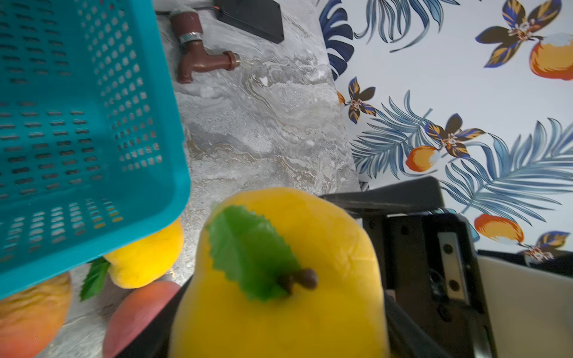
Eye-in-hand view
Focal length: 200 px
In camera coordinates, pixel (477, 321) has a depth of 12.1 cm.
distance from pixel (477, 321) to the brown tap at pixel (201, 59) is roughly 36.1 cm
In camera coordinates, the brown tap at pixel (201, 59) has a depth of 27.8 cm.
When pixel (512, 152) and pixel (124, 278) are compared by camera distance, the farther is pixel (512, 152).
